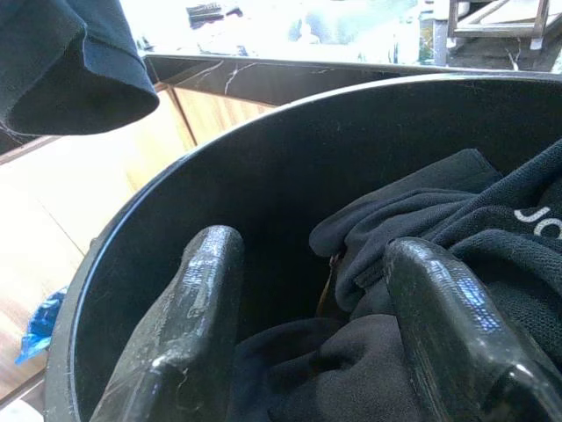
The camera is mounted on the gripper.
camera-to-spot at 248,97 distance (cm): 83.3
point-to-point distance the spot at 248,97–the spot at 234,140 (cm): 61.8
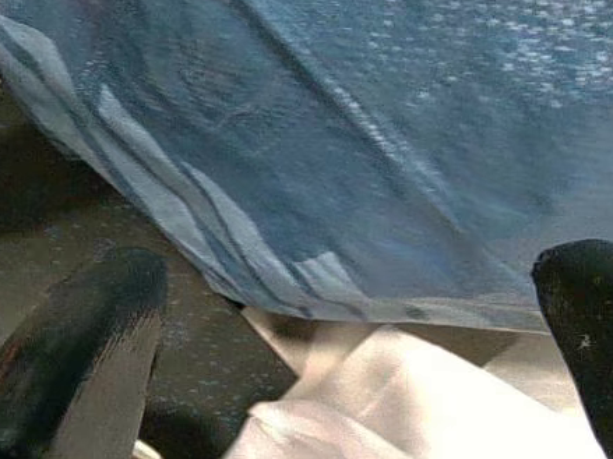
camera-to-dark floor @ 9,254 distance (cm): 55.4
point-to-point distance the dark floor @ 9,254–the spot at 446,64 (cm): 53.9
